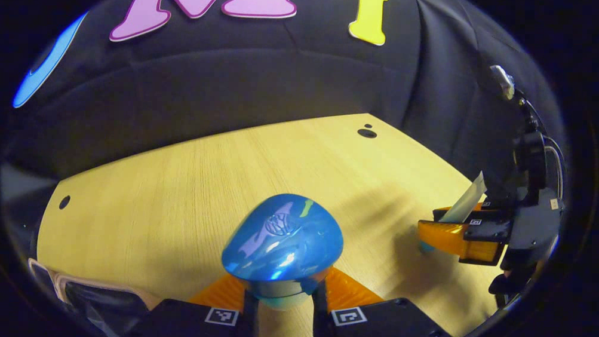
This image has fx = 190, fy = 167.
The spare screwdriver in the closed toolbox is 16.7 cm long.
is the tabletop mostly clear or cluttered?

The tabletop is mostly clear.

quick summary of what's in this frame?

A wrist-camera view of orange gripper fingers around an item with a glossy blue top, over a light wood table with a second gripper at right and a dark cloth with colourful letters behind.

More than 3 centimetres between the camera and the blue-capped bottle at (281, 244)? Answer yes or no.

yes

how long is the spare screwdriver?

The spare screwdriver is 16.7 cm long.

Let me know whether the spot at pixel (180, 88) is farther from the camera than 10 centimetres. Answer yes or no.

yes

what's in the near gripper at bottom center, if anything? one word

Bottle

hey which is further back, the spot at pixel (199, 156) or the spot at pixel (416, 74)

the spot at pixel (416, 74)

